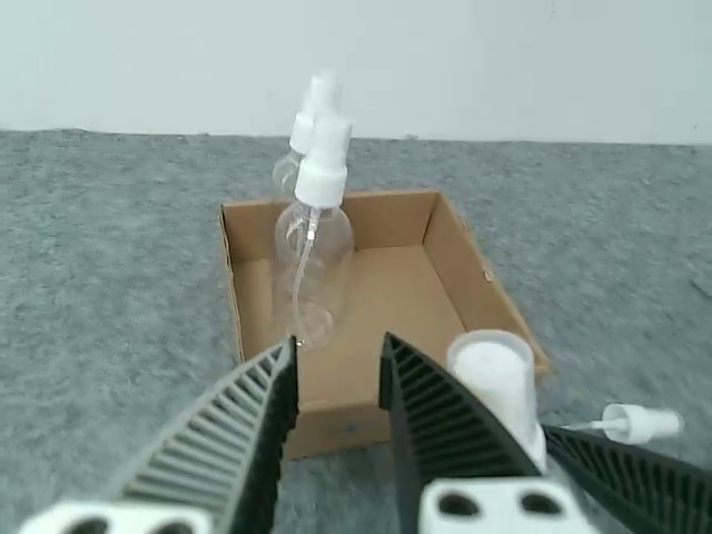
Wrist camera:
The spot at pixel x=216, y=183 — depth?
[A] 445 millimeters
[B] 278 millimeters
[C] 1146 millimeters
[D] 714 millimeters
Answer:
A
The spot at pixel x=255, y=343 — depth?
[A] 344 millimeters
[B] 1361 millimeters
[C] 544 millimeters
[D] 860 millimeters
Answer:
A
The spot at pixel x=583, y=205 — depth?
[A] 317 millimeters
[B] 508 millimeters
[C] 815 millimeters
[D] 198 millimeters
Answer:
B
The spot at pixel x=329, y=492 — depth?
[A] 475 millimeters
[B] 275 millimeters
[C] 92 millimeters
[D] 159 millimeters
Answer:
B
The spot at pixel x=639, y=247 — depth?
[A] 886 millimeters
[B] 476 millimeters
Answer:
B
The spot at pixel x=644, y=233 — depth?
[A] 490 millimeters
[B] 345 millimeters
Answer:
A
